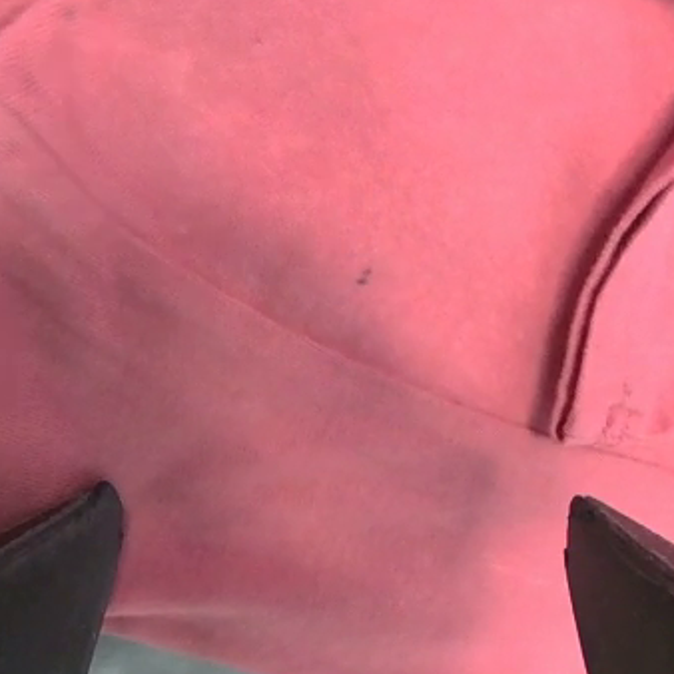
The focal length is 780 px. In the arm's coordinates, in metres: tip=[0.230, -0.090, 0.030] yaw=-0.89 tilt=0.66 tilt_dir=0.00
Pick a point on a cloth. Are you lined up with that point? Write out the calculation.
Cloth: pixel (365, 252)
Where the gripper would land if lowered straight down: (304, 472)
Error right in the picture ≈ 0.014 m
Error up in the picture ≈ 0.046 m
Picture right, in the arm's axes = (cos(yaw), sin(yaw)) = (cos(-0.89), sin(-0.89)) = (0.629, -0.777)
Picture up, in the arm's axes = (-sin(yaw), cos(yaw)) = (0.777, 0.629)
Move = error right · picture right + error up · picture up = 0.014 · (0.629, -0.777) + 0.046 · (0.777, 0.629) = (0.045, 0.018) m
Goal = tip + move = (0.230, -0.090) + (0.045, 0.018) = (0.275, -0.072) m
Length of the move = √(0.045² + 0.018²) = 0.048 m
Lined up (within 0.02 m)? 0.048 ≥ 0.02, so no
